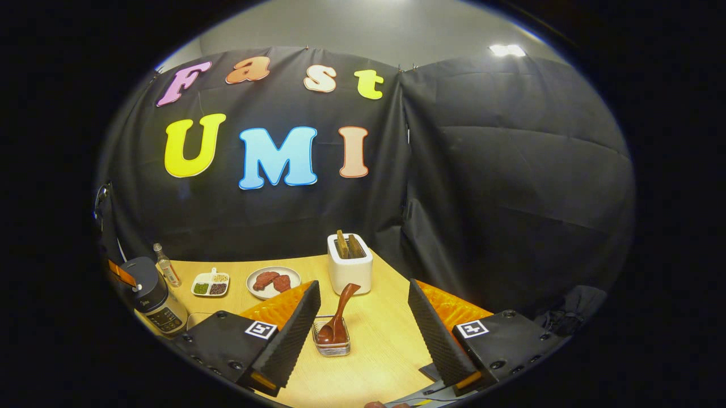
From the camera's viewpoint, the closer of point (274, 253) and point (332, 244) is point (332, 244).
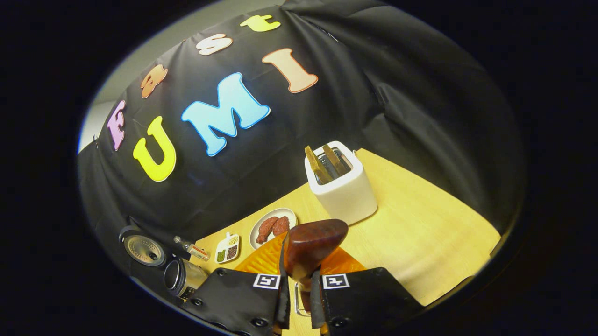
From the camera's viewpoint, the closer of point (356, 212) and point (344, 137) is point (356, 212).
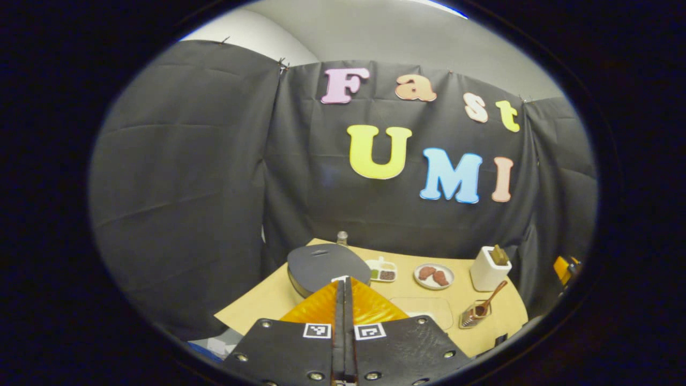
From the camera's viewpoint, the closer of point (297, 93) and point (218, 282) is point (218, 282).
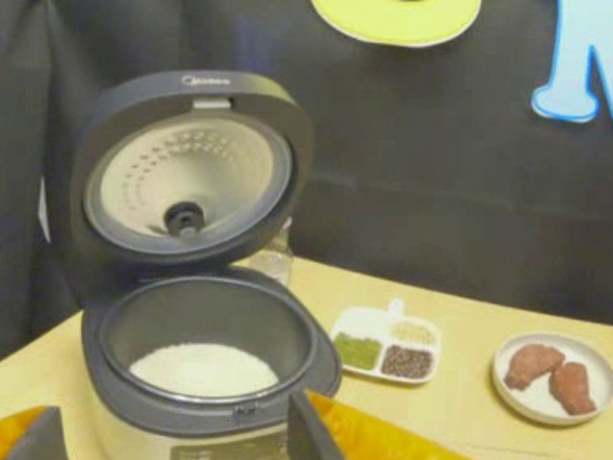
From the camera's viewpoint, the closer of point (518, 427) and point (314, 249) is point (518, 427).
